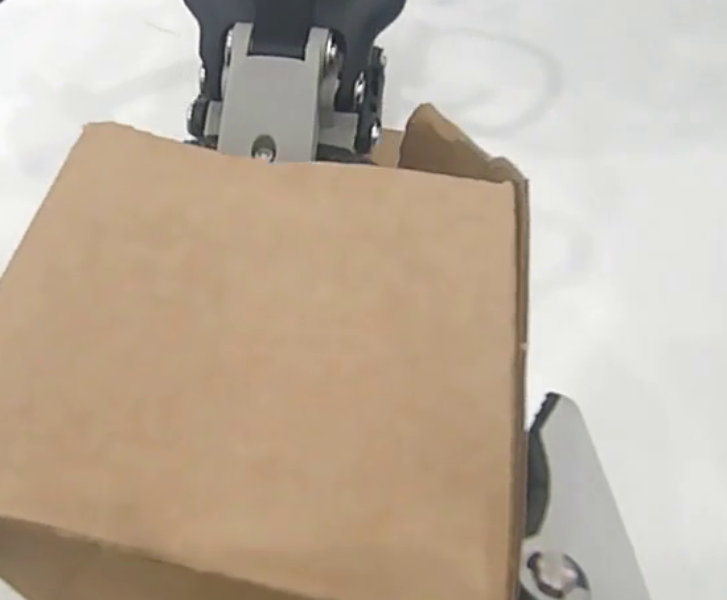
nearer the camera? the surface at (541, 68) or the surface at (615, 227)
The surface at (615, 227).
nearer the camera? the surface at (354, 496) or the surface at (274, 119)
The surface at (354, 496).
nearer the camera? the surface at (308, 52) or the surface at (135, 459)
The surface at (135, 459).
